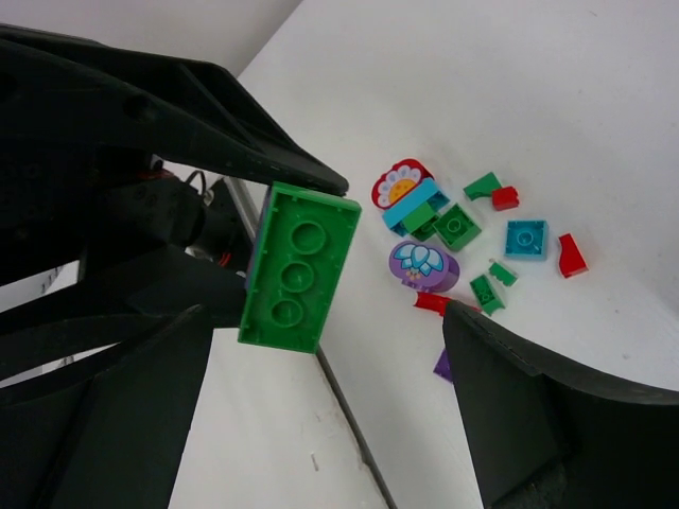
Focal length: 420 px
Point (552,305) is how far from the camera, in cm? Roughly 35.4 cm from the viewpoint.
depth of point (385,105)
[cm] 51.1 cm from the camera.
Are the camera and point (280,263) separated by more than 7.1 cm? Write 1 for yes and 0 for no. 1
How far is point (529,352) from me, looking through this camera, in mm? It's about 95 mm away.
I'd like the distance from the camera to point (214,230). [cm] Roughly 56.9 cm.
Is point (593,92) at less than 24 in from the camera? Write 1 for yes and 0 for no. 1
